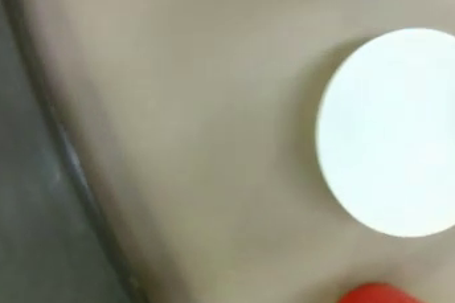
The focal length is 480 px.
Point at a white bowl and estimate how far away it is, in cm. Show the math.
Pixel: (412, 126)
Opposite edges: (412, 29), (412, 236)
Span in pixels = 236 − 29 = 207 px
True span ≈ 12.9 cm
Depth = focal length × true span ÷ span in pixels = 480 × 12.9 ÷ 207 = 29.9 cm
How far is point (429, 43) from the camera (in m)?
0.274
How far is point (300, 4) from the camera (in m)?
0.271
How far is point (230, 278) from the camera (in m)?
0.307
